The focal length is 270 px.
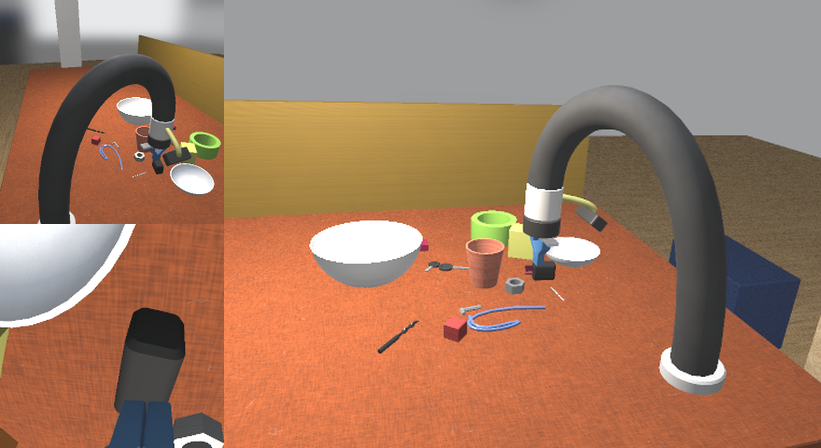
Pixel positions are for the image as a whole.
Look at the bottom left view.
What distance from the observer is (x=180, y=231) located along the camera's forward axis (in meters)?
0.103

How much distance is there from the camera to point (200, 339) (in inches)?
5.05

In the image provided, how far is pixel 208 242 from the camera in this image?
102mm

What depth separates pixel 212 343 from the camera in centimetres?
12.8

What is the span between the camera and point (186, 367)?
139mm

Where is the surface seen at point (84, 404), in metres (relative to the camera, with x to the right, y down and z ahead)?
(-0.019, 0.045, 0.172)

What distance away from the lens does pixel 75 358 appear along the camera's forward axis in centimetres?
15.1

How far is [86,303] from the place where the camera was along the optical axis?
0.130 m

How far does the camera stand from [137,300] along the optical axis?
0.408 feet

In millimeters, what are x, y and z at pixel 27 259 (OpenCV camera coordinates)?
(-40, -35, 116)

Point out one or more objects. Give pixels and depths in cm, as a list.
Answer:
- bowl (14, 226): 11.2 cm
- plug (151, 358): 9.8 cm
- nut (198, 431): 14.5 cm
